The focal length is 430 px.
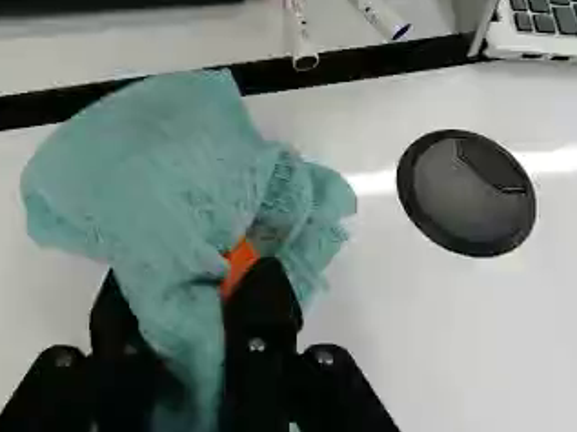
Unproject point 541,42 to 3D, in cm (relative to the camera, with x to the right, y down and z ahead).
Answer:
(18.1, -12.8, 35.3)

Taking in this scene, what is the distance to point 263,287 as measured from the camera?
0.128m

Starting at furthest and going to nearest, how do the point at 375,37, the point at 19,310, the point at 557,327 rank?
the point at 375,37 > the point at 557,327 > the point at 19,310

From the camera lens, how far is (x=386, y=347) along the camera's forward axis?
11.12 inches

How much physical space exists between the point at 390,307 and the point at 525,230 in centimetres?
10.6

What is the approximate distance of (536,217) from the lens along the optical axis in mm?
329

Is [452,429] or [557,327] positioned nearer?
[452,429]

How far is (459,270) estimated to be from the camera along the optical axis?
0.306 metres

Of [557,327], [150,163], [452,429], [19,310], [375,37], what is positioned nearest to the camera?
[150,163]

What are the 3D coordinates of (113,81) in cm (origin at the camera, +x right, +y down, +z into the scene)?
(-12.7, -9.9, 29.3)

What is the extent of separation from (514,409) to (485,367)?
0.025 meters

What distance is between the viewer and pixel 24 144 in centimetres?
27.0

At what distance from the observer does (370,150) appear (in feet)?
1.051

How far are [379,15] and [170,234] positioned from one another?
11.45 inches

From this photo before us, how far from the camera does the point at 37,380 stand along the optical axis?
0.110m

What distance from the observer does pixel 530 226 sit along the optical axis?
1.067ft

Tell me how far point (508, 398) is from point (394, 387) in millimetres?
64

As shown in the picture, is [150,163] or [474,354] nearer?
[150,163]

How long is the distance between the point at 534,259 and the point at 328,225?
0.215 m

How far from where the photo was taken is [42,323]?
24.2 cm

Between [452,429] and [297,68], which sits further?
[297,68]

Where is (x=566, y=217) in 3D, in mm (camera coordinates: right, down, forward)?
(178, -1, 333)
